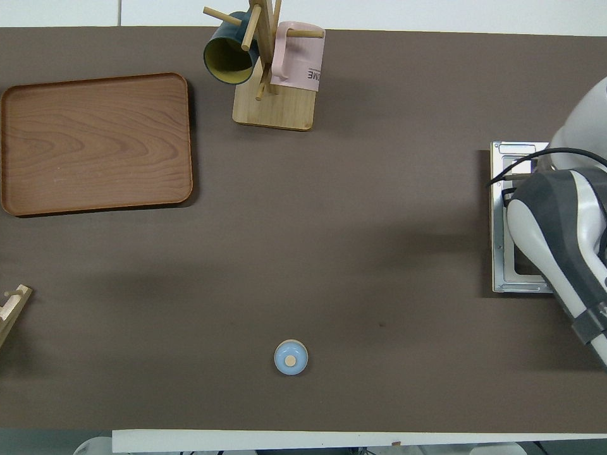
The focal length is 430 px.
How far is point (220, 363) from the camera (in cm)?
82.7
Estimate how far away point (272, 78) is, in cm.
70.9
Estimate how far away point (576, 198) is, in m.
0.403
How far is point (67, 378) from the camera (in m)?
0.817
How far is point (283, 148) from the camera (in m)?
0.867
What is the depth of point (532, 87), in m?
0.879
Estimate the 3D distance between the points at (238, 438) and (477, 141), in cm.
74.3
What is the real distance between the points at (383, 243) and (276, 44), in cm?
41.3
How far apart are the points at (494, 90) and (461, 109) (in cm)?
8.1
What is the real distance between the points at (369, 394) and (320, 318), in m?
0.168
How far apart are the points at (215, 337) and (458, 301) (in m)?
0.475
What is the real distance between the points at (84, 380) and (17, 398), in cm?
12.9
